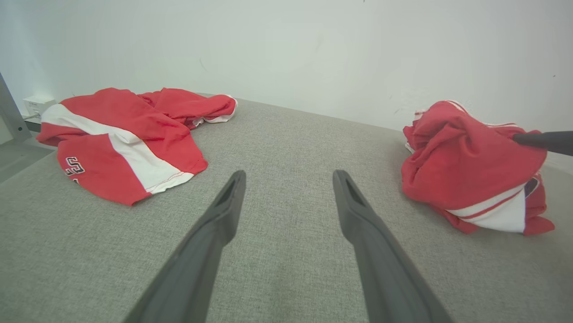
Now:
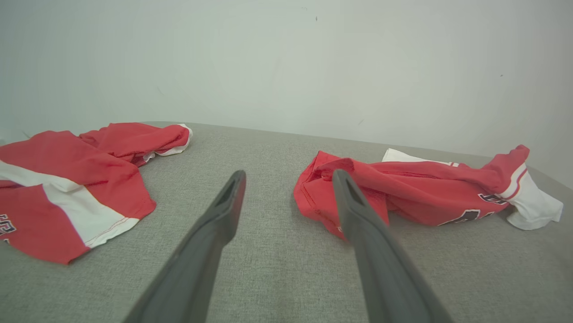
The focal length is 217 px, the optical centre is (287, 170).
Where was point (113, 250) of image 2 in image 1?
[172, 198]
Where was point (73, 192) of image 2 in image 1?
[134, 144]
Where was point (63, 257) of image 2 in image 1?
[127, 199]
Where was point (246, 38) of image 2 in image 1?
[292, 16]
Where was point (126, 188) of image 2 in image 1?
[179, 147]
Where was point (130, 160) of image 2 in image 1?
[183, 123]
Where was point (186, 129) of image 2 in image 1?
[233, 100]
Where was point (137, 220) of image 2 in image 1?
[191, 174]
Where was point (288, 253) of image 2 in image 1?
[330, 221]
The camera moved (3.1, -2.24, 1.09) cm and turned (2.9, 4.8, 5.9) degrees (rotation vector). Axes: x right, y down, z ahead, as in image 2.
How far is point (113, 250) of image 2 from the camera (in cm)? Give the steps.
Same point in image 1: (172, 198)
Lens distortion: too large to triangulate
Depth ≈ 19.8 cm
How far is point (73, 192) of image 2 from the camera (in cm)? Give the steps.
Same point in image 1: (134, 144)
Lens distortion: too large to triangulate
Depth ≈ 23.4 cm
